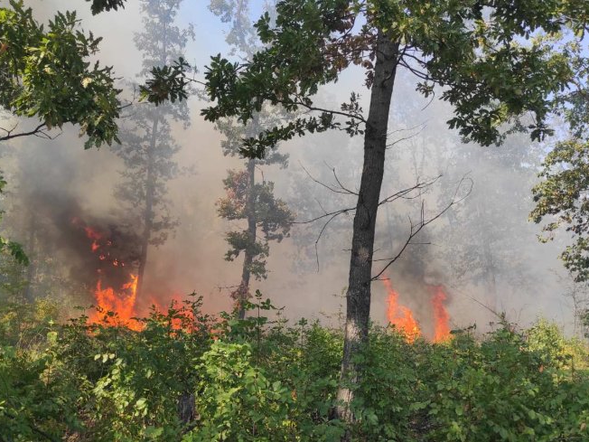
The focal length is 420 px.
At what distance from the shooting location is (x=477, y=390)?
14.5 feet

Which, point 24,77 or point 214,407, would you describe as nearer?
point 214,407

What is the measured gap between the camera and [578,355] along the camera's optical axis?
56.4 feet

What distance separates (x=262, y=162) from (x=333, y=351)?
23279 mm

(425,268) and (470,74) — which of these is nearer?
(470,74)

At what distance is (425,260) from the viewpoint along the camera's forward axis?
141 ft

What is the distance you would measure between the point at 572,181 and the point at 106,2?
1456 centimetres

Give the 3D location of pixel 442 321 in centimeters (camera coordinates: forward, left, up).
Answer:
(3724, -1289, -880)

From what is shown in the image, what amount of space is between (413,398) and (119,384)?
4148 mm

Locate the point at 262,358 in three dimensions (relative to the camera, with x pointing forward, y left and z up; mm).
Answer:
(6738, 529, -2235)

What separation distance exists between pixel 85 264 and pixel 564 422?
30.7 m

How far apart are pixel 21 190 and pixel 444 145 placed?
57657 millimetres

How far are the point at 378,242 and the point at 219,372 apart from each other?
4702cm

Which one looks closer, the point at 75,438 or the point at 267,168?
the point at 75,438

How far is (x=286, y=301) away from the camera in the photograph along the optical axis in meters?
45.4

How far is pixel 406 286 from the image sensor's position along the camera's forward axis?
40588mm

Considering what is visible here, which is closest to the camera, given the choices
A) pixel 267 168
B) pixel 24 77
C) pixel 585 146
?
pixel 24 77

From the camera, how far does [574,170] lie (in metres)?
14.2

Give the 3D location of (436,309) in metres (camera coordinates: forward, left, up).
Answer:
(38.72, -12.92, -8.08)

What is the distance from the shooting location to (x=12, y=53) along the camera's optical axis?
19.3ft

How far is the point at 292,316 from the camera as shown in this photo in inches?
1693

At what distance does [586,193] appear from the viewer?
15.0m

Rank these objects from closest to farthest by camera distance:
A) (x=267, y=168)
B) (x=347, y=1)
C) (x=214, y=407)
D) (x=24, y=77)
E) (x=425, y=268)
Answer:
(x=214, y=407) → (x=24, y=77) → (x=347, y=1) → (x=425, y=268) → (x=267, y=168)
